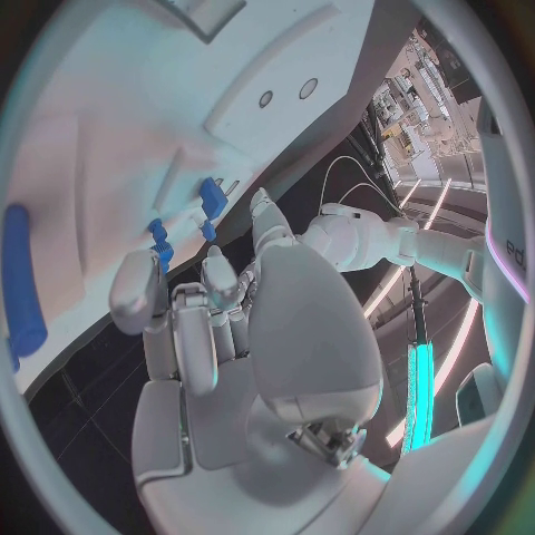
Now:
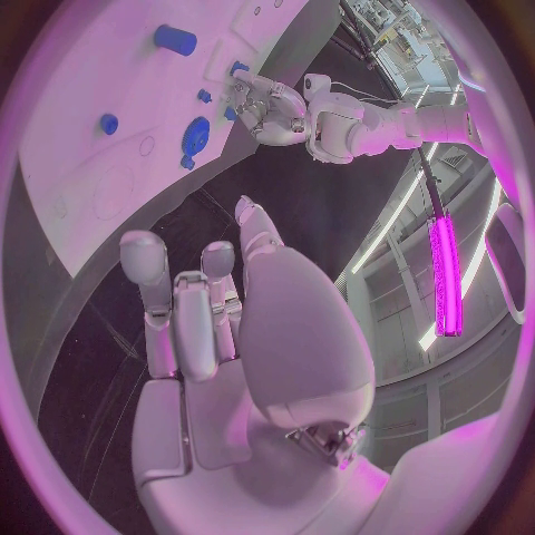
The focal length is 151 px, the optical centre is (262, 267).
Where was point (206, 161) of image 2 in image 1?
[176, 265]
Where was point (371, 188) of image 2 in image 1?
[354, 287]
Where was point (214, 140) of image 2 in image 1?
[187, 249]
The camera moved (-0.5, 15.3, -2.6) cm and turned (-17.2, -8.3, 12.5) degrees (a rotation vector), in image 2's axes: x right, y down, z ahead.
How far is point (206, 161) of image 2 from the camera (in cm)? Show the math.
Match in image 1: (176, 265)
Lens distortion: too large to triangulate
Depth by eye ≈ 32.1 cm
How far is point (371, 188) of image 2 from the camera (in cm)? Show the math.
Match in image 1: (354, 287)
Lens distortion: too large to triangulate
Depth by eye ≈ 98.2 cm
